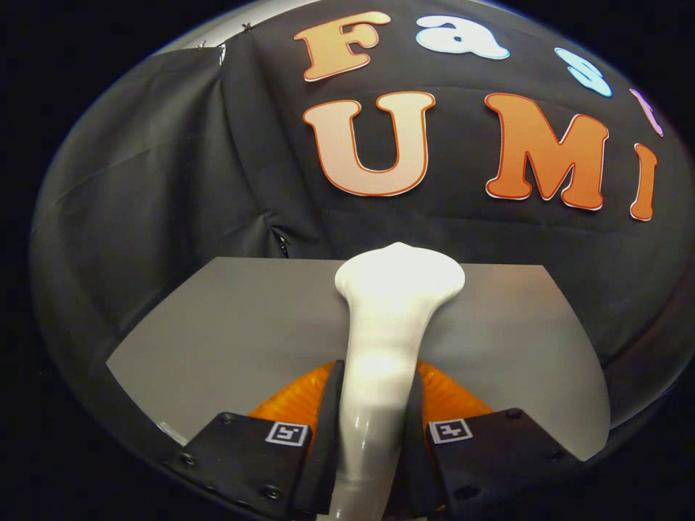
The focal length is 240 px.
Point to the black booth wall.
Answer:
(177, 181)

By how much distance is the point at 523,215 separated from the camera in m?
0.471

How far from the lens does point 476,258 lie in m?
0.601

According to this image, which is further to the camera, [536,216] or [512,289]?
[536,216]

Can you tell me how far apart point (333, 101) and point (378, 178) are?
272 mm

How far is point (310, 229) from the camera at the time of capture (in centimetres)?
76.3

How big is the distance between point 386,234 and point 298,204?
29.6 centimetres

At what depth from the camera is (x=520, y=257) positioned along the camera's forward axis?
21.04 inches

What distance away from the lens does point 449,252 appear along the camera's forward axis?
2.043 ft

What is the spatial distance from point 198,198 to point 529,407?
30.98 inches

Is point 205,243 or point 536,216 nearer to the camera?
point 536,216

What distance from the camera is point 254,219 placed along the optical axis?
751 mm

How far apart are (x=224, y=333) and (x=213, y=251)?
1.668ft

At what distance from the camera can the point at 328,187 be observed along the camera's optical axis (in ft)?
2.137

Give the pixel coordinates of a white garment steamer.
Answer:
[386,325]

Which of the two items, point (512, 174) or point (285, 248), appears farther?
point (285, 248)

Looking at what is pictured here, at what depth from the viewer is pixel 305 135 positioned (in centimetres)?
56.6

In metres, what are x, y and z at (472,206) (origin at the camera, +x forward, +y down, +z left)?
(0.522, -0.160, -0.309)

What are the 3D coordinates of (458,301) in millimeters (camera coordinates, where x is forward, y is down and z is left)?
(209, 45, -107)
